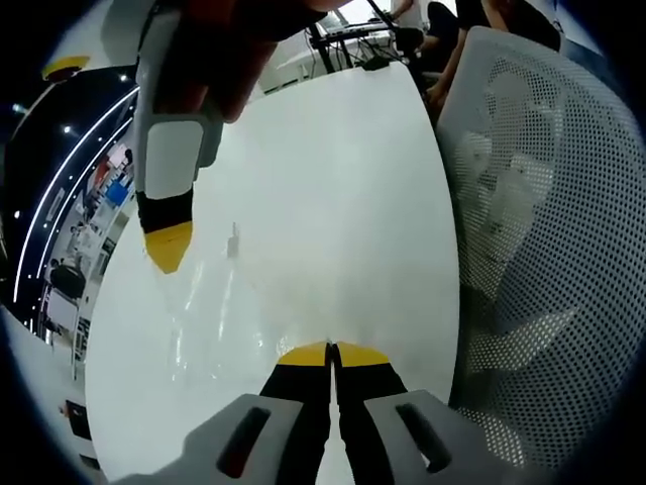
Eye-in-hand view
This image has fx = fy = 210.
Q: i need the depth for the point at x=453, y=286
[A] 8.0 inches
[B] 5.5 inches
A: B
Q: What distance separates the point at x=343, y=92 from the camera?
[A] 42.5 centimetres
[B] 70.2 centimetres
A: A
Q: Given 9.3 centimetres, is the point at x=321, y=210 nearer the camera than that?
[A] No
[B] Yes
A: A
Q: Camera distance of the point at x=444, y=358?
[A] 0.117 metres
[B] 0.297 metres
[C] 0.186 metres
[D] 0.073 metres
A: A
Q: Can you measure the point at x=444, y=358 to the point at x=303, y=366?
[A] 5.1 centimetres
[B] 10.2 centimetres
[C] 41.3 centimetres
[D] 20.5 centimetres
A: B
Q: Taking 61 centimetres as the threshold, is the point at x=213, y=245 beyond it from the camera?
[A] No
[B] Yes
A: A
